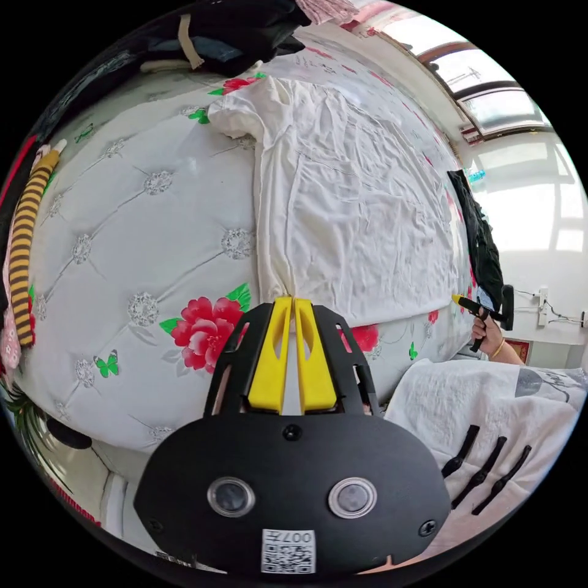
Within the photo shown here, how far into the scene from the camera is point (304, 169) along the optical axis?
0.616 feet

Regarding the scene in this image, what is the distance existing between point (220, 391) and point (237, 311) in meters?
0.107

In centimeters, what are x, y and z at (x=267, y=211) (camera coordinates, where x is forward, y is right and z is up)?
(16.9, -3.0, 9.4)

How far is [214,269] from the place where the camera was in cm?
15.4

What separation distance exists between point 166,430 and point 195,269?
0.178m

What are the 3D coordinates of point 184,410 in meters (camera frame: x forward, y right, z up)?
(0.132, -0.115, -0.114)

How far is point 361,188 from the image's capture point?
226mm

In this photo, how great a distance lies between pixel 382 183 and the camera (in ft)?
0.825

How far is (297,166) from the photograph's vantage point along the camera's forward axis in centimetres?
18.5

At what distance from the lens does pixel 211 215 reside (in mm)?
150

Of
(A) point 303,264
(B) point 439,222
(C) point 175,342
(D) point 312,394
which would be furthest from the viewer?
(B) point 439,222

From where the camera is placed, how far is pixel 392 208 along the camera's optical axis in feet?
0.847

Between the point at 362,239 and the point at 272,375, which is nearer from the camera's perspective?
the point at 272,375

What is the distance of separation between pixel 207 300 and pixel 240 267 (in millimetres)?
45

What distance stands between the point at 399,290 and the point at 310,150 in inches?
10.11

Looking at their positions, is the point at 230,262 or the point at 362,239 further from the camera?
the point at 362,239

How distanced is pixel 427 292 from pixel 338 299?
0.816ft

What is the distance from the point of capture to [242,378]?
6.7 centimetres

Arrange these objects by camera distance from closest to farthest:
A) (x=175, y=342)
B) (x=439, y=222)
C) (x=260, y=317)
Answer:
(x=260, y=317) → (x=175, y=342) → (x=439, y=222)

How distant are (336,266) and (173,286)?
0.594 feet

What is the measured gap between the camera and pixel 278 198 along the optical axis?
176mm

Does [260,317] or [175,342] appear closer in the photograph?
[260,317]

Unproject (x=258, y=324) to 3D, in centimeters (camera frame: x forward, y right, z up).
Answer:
(9.5, -2.1, -1.5)
